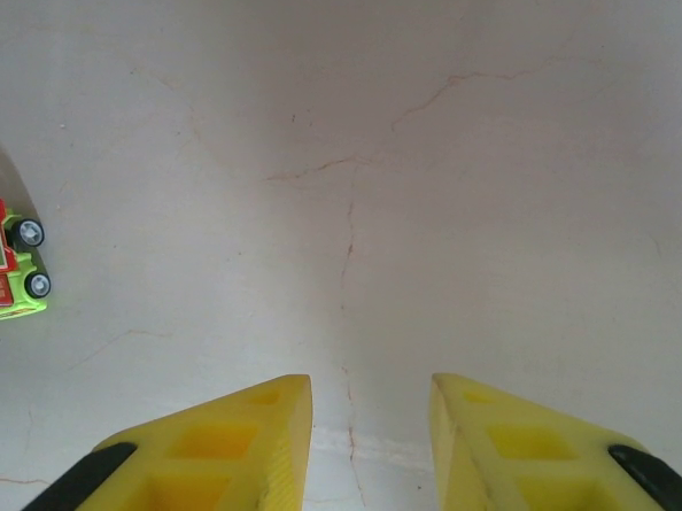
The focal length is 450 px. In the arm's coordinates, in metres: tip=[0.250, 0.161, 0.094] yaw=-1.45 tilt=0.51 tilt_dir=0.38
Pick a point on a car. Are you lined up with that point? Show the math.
Car: pixel (24, 281)
Where the gripper would land: (401, 327)
Offset right in the picture ≈ -0.156 m
Offset up in the picture ≈ 0.016 m
Picture right, in the arm's axes = (cos(yaw), sin(yaw)) = (cos(-1.45), sin(-1.45)) = (0.121, -0.993)
Picture up, in the arm's axes = (-sin(yaw), cos(yaw)) = (0.993, 0.121)
Move = offset right × picture right + offset up × picture up = -0.156 × (0.121, -0.993) + 0.016 × (0.993, 0.121) = (-0.003, 0.157) m
Goal = tip + move = (0.250, 0.161) + (-0.003, 0.157) = (0.247, 0.318) m
Length of the move = √((-0.003)² + 0.157²) = 0.157 m
Lined up (within 0.02 m)? 0.157 ≥ 0.02, so no
